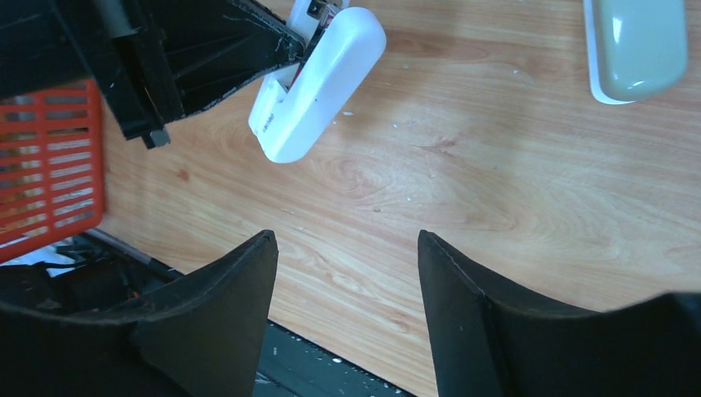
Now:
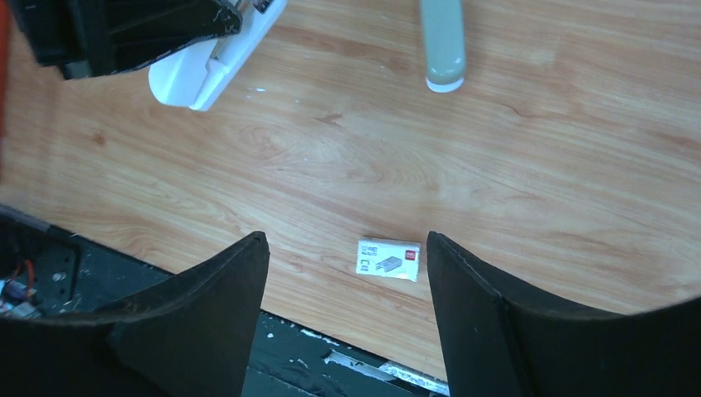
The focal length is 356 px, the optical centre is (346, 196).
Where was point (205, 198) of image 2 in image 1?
[292, 241]
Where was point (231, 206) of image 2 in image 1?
[321, 251]
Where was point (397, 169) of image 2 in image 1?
[539, 215]
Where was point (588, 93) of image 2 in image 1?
out of view
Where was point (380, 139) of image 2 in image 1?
[513, 173]
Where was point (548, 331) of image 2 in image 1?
on the gripper
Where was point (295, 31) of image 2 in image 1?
[389, 35]
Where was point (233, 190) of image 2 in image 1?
[322, 233]
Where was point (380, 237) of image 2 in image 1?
hidden
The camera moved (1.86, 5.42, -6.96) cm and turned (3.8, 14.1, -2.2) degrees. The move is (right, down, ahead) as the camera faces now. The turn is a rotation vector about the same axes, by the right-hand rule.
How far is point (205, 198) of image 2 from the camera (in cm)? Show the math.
In image 1: (292, 241)
Lens distortion: small
With the camera's turn undone = (292, 241) rotated by (-3.8, -14.1, 2.2) degrees = (193, 265)
Parallax in y = 265 - 198 = 67 px
Pixels from centre = 265 - 196 = 69 px
Depth = (focal length * move down - pixels from centre * move ahead) / parallax = (356 * 5.42 - 69 * (-6.96)) / 67 = (1929.52 - (-480.24)) / 67 = 2409.76 / 67 = 36.0 cm
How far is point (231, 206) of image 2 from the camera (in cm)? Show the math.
In image 1: (321, 251)
Lens distortion: small
With the camera's turn undone = (321, 251) rotated by (-3.8, -14.1, 2.2) degrees = (226, 276)
Parallax in y = 276 - 206 = 70 px
Pixels from centre = 276 - 196 = 80 px
Depth = (focal length * move down - pixels from centre * move ahead) / parallax = (356 * 5.42 - 80 * (-6.96)) / 70 = (1929.52 - (-556.8)) / 70 = 2486.32 / 70 = 35.5 cm
